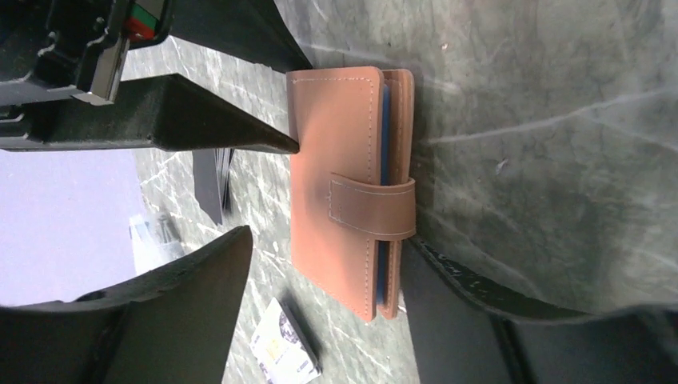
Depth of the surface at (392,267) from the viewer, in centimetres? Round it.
14
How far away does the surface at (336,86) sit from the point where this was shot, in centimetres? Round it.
14
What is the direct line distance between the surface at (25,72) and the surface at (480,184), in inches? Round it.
5
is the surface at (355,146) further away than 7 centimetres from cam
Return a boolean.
True
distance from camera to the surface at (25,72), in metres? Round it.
0.08
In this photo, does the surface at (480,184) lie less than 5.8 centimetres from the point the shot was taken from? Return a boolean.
False
